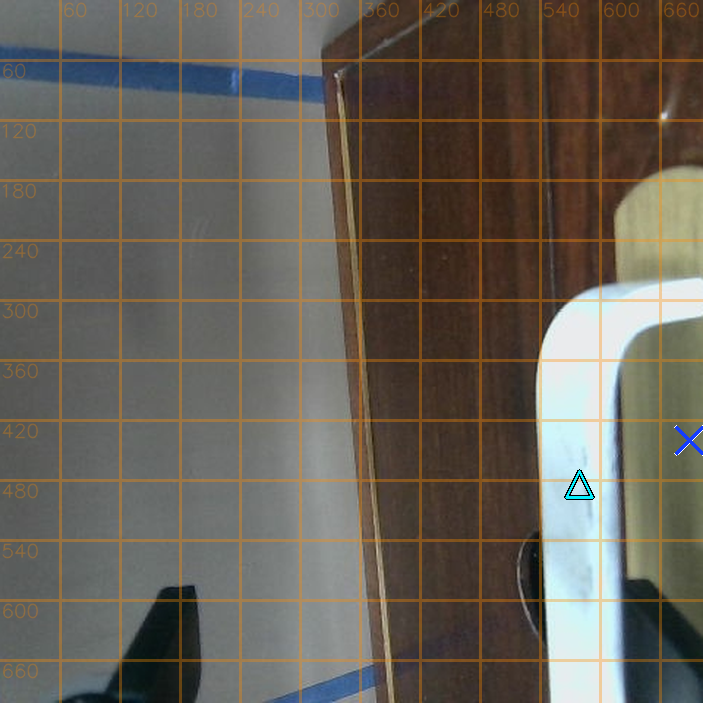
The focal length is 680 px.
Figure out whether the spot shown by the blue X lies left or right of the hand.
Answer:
Right.
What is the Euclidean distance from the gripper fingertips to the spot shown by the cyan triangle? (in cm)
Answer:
5.8 centimetres.
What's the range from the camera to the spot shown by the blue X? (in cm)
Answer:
13.6 centimetres.
